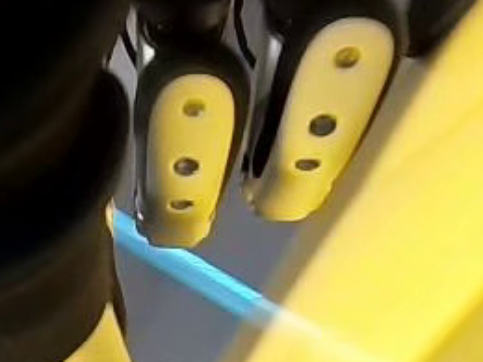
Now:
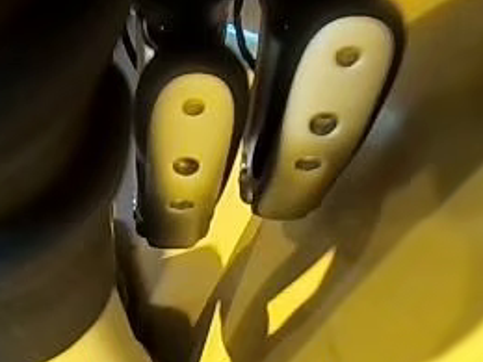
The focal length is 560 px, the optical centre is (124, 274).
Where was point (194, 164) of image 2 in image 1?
on the gripper
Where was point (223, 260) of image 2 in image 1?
out of view
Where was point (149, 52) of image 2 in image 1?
on the gripper
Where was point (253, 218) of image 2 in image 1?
out of view
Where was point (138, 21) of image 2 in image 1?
on the gripper
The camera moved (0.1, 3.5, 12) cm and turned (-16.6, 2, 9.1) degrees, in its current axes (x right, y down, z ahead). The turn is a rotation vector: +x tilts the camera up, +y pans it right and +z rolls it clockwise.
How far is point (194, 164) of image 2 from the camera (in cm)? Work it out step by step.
In image 1: it moves with the camera, so can't triangulate
Depth ~ 12.2 cm
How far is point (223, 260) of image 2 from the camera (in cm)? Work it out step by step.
In image 1: out of view, so can't triangulate
Depth ~ 15.4 cm
